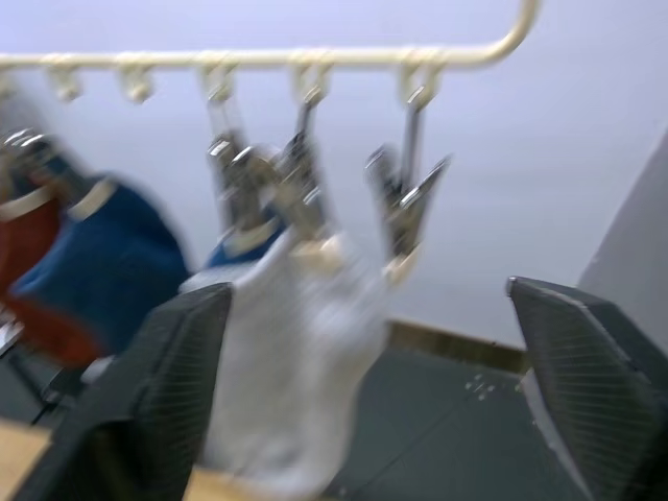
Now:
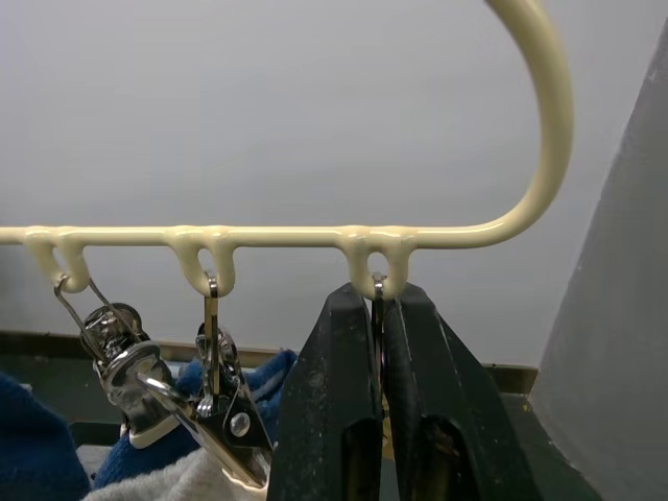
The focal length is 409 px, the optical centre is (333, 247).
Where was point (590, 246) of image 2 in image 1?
[610, 239]
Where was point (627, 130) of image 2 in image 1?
out of view
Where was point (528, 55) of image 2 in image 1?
out of view
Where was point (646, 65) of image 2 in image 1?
out of view
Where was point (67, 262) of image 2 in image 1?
moved
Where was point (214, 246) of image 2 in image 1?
moved
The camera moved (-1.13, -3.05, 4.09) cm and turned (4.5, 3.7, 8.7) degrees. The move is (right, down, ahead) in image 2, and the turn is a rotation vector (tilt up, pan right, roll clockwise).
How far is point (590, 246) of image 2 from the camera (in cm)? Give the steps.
Match in image 1: (610, 239)
Lens distortion: small
Corrected for the turn = (610, 239) rotated by (-4.5, -3.7, -8.7) degrees = (571, 233)
Disparity in x = 571 - 590 = -19 px
Pixels from centre = 571 - 333 = 238 px
Depth = (focal length × move right - pixels from centre × move ahead) / disparity = (409 × (-1.13) - 238 × 4.09) / (-19) = (-462.17 - 973.42) / (-19) = -1435.59 / (-19) = 75.6 cm
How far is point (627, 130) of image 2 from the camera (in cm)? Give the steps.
Match in image 1: out of view, so can't triangulate
Depth ≈ 68.5 cm
